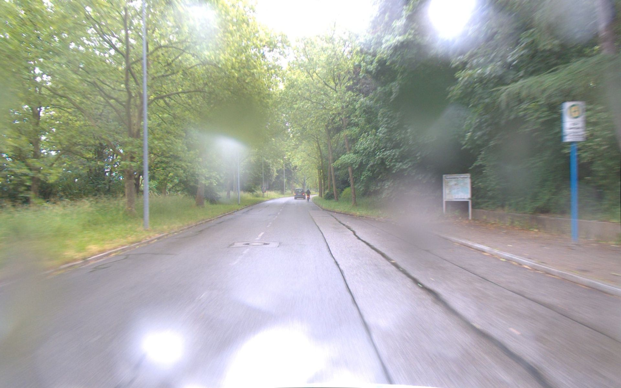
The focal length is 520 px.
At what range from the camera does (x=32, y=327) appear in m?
6.06

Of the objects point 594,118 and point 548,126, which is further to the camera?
point 548,126

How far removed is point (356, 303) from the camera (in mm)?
7220

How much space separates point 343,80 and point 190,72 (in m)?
14.4

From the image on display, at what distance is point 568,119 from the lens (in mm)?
12489

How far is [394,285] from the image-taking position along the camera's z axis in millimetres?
8834

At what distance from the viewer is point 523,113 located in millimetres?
15304

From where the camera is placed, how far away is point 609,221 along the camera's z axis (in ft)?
42.2

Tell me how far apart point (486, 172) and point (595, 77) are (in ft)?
30.2

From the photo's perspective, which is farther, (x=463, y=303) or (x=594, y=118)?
(x=594, y=118)

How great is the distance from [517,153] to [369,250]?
5996mm

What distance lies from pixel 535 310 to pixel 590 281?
2264 millimetres

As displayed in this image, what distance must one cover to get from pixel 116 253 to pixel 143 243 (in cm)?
253

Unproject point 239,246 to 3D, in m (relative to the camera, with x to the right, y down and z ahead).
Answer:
(-2.12, 1.48, 14.51)

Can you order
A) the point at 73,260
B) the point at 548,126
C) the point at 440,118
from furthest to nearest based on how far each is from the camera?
the point at 440,118, the point at 548,126, the point at 73,260

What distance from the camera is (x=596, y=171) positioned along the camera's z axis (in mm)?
13935

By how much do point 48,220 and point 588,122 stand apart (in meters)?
16.4

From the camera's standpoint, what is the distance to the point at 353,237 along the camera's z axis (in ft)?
58.9

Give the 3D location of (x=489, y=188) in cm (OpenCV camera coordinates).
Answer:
(708, -11, 2126)

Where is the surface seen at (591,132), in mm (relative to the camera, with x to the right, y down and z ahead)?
(6958, -1416, 13164)

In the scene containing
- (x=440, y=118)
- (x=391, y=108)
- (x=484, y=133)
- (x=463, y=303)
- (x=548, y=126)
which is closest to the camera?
(x=463, y=303)

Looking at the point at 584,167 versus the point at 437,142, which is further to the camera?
the point at 437,142

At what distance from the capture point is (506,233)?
15.8 m
